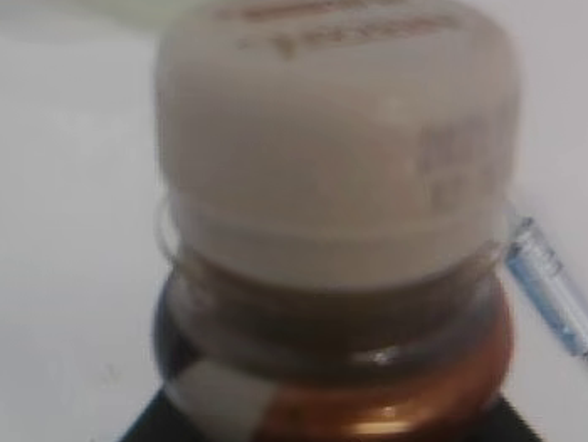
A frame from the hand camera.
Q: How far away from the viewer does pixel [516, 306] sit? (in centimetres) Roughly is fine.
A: 28 cm
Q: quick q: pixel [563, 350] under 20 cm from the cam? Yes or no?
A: no
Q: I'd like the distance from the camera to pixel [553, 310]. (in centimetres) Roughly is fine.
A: 27 cm
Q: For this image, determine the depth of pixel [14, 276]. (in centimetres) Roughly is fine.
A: 27 cm
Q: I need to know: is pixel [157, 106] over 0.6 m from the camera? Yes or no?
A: no
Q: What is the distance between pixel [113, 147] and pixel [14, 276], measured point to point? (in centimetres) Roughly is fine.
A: 5 cm
